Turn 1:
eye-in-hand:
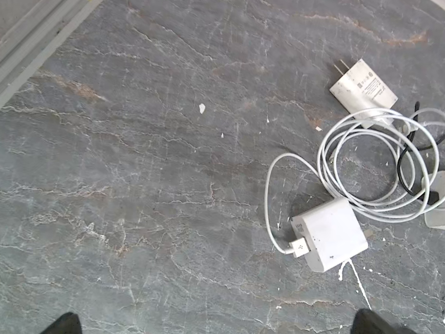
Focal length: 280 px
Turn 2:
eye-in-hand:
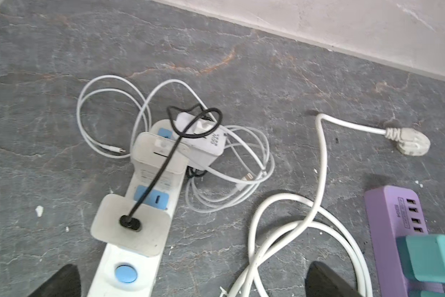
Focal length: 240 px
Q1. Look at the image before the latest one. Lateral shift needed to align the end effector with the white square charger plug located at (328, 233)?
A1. About 10.1 cm to the right.

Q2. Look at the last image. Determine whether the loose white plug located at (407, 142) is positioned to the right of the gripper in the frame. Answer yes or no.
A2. yes

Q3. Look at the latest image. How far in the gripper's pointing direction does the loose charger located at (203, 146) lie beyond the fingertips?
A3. Close to 13.4 cm.

